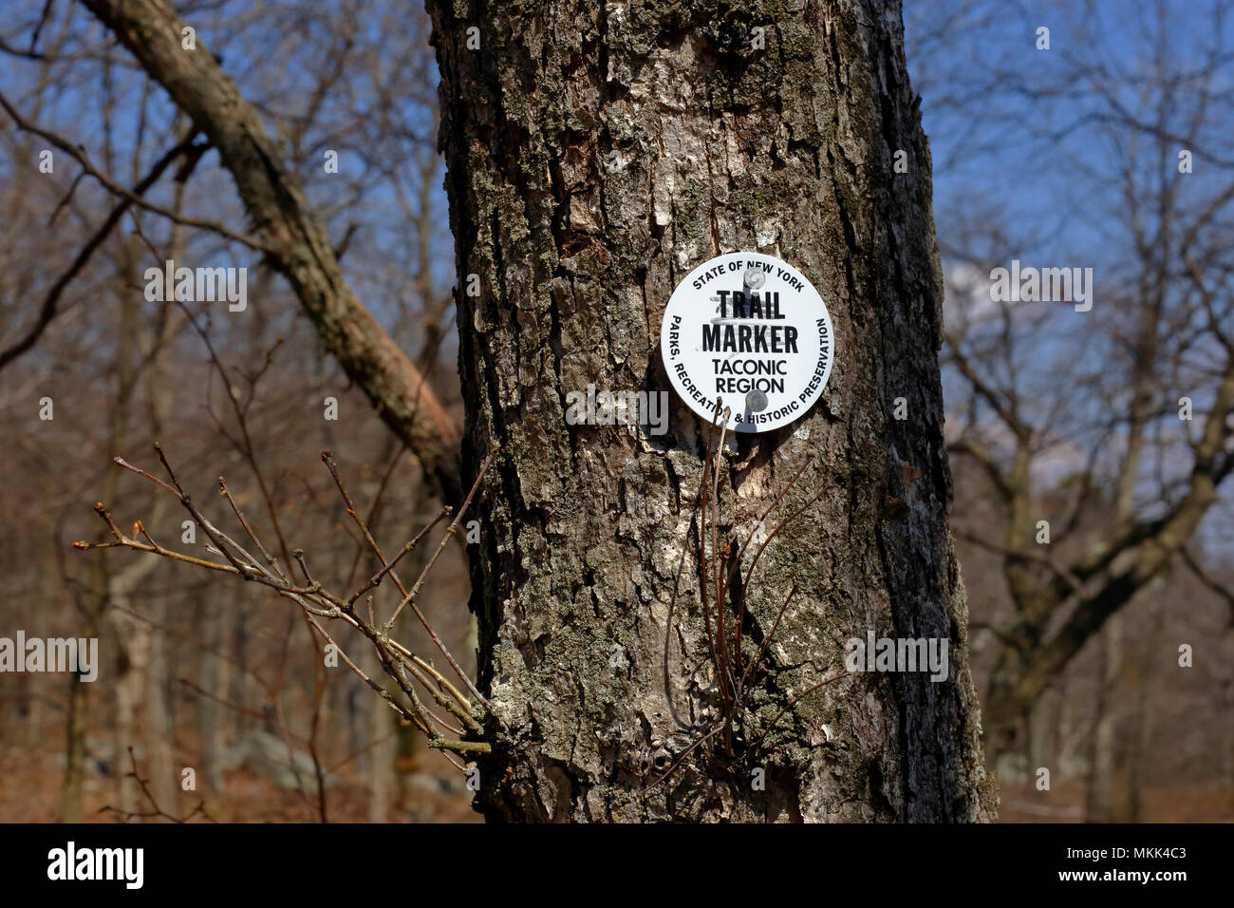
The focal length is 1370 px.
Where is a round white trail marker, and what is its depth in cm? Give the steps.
Pixel: (748, 341)
Opposite edges: (698, 267), (800, 415)
Size in the image = √((800 − 698)² + (415 − 267)²) = 180 px
Physical size ≈ 10.0 cm
Distance = focal length × physical size / size in the image = 1370 × 10.0 / 180 = 76.1 cm
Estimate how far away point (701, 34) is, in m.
0.76
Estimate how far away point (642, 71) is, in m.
0.75
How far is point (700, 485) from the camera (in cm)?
74.4
